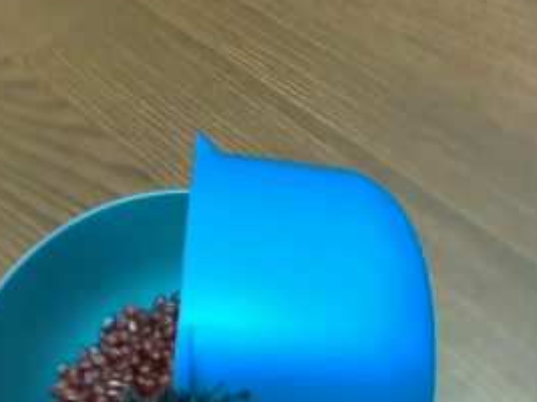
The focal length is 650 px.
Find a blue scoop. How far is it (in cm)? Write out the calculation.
Pixel: (306, 324)
Endpoints: (178, 339), (432, 361)
Span in the image = sqrt((432 - 178)^2 + (361 - 339)^2) = 255 px
Actual span ≈ 4.0 cm
Distance = focal length * actual span / span in the image = 650 * 4.0 / 255 = 10.2 cm
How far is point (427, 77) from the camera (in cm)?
38.8
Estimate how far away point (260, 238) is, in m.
0.113
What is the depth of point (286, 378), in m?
0.100
